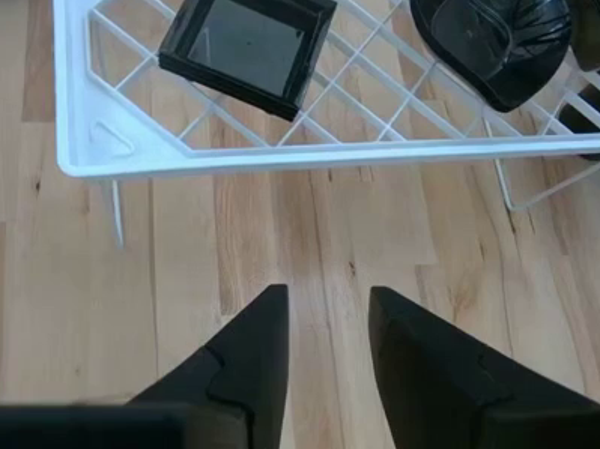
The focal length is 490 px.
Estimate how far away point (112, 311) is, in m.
0.329
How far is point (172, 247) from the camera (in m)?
0.350
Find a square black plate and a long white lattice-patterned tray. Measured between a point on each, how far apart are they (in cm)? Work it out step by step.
Square black plate: pixel (250, 24), depth ≈ 21.7 cm
Long white lattice-patterned tray: pixel (121, 135), depth ≈ 20.8 cm
Offset in the image plane ≈ 7.5 cm
Depth offset = 21.7 - 20.8 = 0.9 cm
Straight-line distance = √(offset in the image plane² + depth offset²) = √(7.5² + 0.9²) = 7.6 cm
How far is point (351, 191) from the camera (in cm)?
39.5
